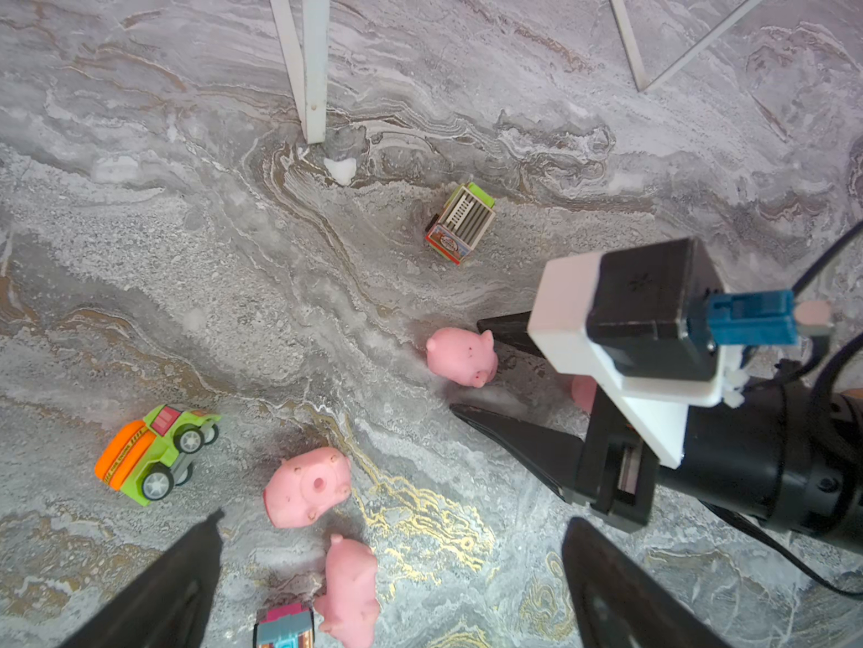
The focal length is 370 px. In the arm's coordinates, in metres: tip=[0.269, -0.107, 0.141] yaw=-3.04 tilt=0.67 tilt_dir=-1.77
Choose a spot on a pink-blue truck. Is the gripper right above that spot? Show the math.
Pink-blue truck: pixel (284, 635)
Spot straight below the gripper: (345, 461)
Gap right in the picture ≈ -0.028 m
Gap up in the picture ≈ -0.070 m
Picture right, in the arm's axes = (cos(yaw), sin(yaw)) = (cos(-3.04), sin(-3.04)) = (-0.995, -0.101)
Picture up, in the arm's axes = (-sin(yaw), cos(yaw)) = (0.101, -0.995)
Move = gap right * picture right + gap up * picture up = -0.028 * (-0.995, -0.101) + (-0.070) * (0.101, -0.995) = (0.021, 0.072) m
Goal = tip + move = (0.269, -0.107) + (0.021, 0.072) = (0.290, -0.035) m
Distance to move = sqrt(0.021^2 + 0.072^2) = 0.075 m
Lined up (within 0.02 m)? 0.075 >= 0.02, so no
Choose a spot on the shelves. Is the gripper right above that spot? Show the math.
Shelves: pixel (314, 68)
Spot straight below the gripper: (345, 461)
Gap right in the picture ≈ -0.023 m
Gap up in the picture ≈ 0.181 m
Picture right, in the arm's axes = (cos(yaw), sin(yaw)) = (cos(-3.04), sin(-3.04)) = (-0.995, -0.101)
Picture up, in the arm's axes = (-sin(yaw), cos(yaw)) = (0.101, -0.995)
Move = gap right * picture right + gap up * picture up = -0.023 * (-0.995, -0.101) + 0.181 * (0.101, -0.995) = (0.041, -0.178) m
Goal = tip + move = (0.269, -0.107) + (0.041, -0.178) = (0.310, -0.285) m
Distance to move = sqrt(0.041^2 + (-0.178)^2) = 0.183 m
Lined up (within 0.02 m)? 0.183 >= 0.02, so no
